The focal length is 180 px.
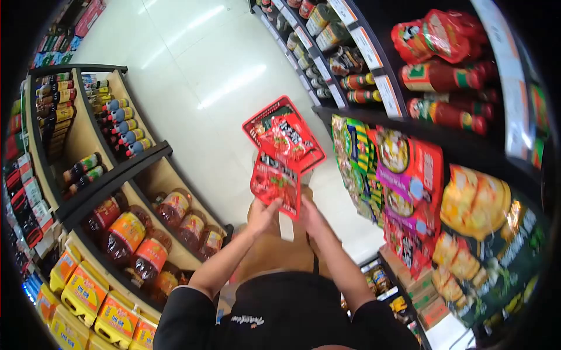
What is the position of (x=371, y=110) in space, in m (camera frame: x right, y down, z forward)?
(0.306, -0.221, 0.515)

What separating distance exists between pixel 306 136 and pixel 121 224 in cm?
101.0

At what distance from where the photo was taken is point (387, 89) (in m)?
0.304

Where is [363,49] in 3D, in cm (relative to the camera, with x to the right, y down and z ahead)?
(17.7, -27.1, 28.2)

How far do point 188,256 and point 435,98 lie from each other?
3.614 feet

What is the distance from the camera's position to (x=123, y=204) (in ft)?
1.888

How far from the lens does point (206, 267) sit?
14.14 inches

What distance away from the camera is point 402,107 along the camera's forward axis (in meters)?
0.299

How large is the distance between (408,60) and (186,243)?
116.1 centimetres

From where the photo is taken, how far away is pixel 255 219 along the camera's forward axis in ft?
1.496

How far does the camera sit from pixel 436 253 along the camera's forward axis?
0.252 metres

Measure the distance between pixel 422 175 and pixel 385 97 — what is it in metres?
0.186

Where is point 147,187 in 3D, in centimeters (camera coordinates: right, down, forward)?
(-78.8, 6.8, 86.5)

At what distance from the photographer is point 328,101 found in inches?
32.90

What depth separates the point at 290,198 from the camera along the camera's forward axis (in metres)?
0.518

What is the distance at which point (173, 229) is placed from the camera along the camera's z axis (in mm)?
800
